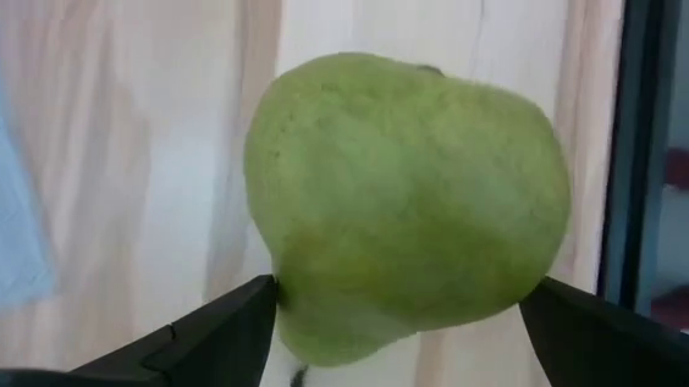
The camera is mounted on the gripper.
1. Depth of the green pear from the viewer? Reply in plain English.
Looks like 7.6 centimeters.
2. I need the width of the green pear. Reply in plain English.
That'd be about 6.9 centimeters.
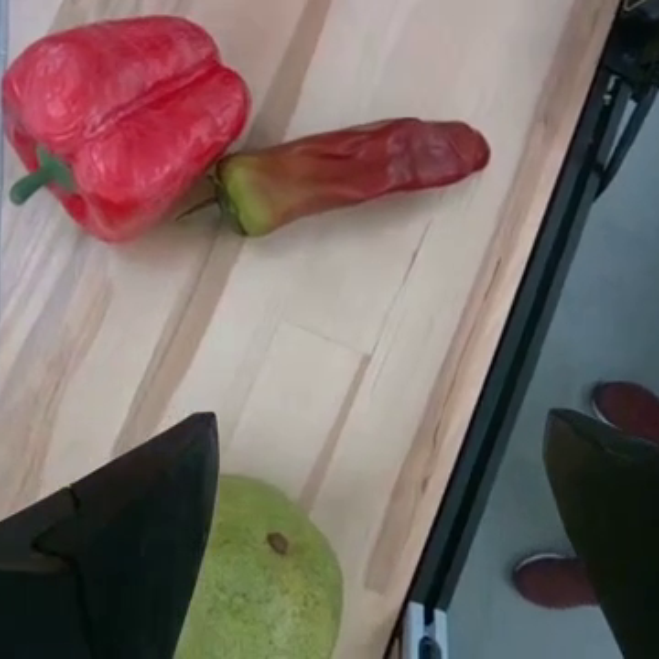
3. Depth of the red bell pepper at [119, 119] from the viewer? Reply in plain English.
Looks like 19.6 centimeters.
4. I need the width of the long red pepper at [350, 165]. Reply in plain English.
That'd be about 3.1 centimeters.
